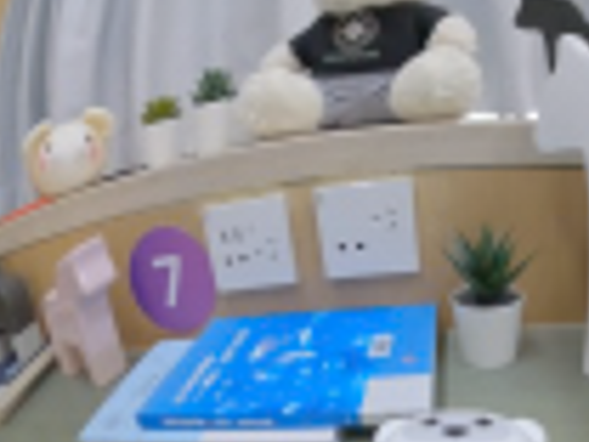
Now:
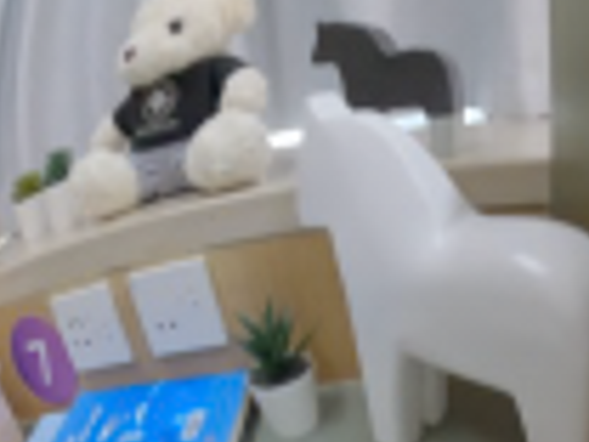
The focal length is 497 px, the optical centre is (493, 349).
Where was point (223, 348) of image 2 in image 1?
[413, 276]
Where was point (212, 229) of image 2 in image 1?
[426, 151]
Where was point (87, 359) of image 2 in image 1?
[235, 279]
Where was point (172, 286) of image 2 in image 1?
[369, 204]
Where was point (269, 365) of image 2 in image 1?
[481, 287]
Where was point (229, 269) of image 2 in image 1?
[434, 194]
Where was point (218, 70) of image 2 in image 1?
[422, 13]
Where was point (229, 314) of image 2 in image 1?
[426, 241]
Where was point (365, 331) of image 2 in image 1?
out of view
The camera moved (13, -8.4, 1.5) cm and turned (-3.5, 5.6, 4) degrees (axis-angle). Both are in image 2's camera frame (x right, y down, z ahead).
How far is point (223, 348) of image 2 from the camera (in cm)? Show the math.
Match in image 1: (413, 276)
Lens distortion: too large to triangulate
Estimated depth ≈ 41.5 cm
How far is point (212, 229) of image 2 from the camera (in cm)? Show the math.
Match in image 1: (426, 151)
Lens distortion: too large to triangulate
Estimated depth ≈ 36.1 cm
